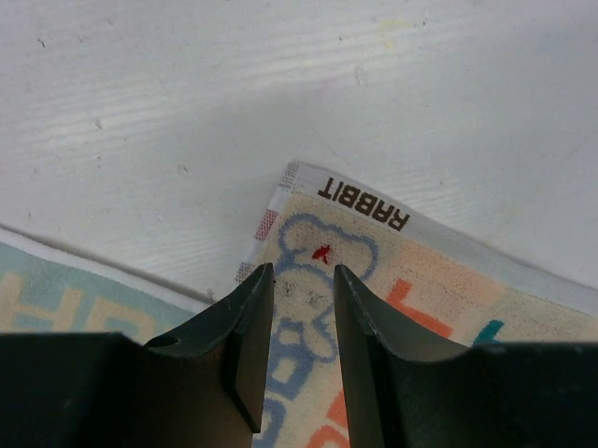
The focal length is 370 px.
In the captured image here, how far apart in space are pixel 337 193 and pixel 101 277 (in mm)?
127

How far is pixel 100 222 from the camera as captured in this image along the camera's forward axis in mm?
176

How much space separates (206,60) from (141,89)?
1.24 inches

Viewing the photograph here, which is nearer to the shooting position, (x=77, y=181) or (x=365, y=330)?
(x=365, y=330)

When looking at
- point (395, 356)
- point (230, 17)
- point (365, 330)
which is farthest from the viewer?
point (230, 17)

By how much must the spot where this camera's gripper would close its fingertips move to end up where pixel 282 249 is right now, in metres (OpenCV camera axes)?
(-0.010, -0.008, 0.034)

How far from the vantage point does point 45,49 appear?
0.15 m

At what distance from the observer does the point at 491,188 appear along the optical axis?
0.580ft

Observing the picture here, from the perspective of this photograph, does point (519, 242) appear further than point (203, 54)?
Yes

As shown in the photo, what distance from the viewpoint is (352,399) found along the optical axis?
0.10 metres

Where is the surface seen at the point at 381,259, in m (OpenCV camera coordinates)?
(0.038, 0.015, 0.187)

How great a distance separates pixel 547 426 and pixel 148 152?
6.83 inches

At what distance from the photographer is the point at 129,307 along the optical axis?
0.19 meters

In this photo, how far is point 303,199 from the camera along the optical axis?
17.6 cm

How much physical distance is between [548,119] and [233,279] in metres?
0.17

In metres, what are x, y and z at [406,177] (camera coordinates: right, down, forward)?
(0.048, -0.025, 0.174)

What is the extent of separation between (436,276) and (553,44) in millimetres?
117

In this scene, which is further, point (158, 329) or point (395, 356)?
point (158, 329)

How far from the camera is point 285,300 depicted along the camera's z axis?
19.2 cm

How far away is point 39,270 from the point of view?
7.20 inches

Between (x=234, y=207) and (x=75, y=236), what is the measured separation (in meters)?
0.08

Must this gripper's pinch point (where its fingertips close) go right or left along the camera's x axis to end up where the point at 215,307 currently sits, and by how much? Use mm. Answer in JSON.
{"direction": "left", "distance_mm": 23}

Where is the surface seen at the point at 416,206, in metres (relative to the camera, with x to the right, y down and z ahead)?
(0.053, -0.011, 0.179)

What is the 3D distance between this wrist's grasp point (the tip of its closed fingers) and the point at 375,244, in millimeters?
51

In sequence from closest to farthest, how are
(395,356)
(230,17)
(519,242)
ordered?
(395,356) < (230,17) < (519,242)

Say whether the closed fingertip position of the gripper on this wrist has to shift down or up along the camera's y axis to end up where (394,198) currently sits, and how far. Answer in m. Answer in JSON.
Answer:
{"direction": "up", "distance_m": 0.033}

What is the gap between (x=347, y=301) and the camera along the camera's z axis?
0.360 ft
